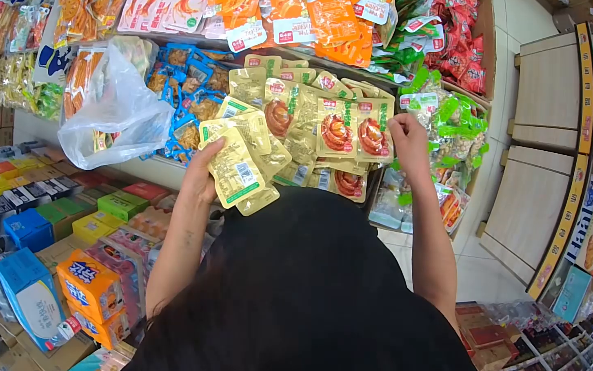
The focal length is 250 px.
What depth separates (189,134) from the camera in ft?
1.57

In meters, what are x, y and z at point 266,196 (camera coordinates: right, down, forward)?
(-0.048, 0.019, 0.406)

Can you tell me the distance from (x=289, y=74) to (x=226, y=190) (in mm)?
235

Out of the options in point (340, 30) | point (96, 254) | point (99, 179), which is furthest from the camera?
point (99, 179)

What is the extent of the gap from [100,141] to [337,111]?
527 mm

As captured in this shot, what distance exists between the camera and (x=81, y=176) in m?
1.22

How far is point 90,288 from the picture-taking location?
567 millimetres

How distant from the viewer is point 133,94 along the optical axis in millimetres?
314

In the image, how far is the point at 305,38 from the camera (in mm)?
331

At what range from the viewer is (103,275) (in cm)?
63.8

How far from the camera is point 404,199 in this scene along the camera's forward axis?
1.642ft

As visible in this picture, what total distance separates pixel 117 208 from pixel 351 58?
4.115 ft

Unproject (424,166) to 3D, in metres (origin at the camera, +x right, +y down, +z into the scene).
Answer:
(0.204, -0.028, 0.362)

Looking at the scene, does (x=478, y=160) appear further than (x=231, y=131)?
Yes

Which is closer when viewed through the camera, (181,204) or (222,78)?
(181,204)

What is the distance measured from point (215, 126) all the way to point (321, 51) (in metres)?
0.21

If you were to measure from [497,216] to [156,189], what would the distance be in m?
2.15

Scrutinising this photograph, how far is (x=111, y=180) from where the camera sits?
1.51 meters

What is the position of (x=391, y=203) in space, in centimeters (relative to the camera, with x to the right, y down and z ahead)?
(20.4, 3.9, 51.1)

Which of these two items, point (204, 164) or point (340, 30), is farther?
point (204, 164)

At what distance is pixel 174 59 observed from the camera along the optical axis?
435mm

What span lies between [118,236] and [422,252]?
1114 mm

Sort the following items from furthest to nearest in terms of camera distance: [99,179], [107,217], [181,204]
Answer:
[99,179]
[107,217]
[181,204]
